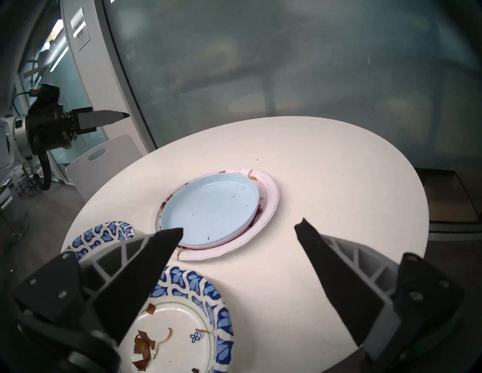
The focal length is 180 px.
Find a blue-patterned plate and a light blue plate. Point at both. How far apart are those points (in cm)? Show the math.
Blue-patterned plate: pixel (101, 236), depth ≈ 32.9 cm
Light blue plate: pixel (218, 204), depth ≈ 34.9 cm
Gap across the image ≈ 24.3 cm
Depth gap = 34.9 - 32.9 = 2.0 cm
Straight-line distance = sqrt(gap across the image^2 + depth gap^2) = sqrt(24.3^2 + 2.0^2) = 24.4 cm
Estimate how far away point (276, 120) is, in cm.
74.5
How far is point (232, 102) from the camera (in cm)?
94.9
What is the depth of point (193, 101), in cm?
104.3
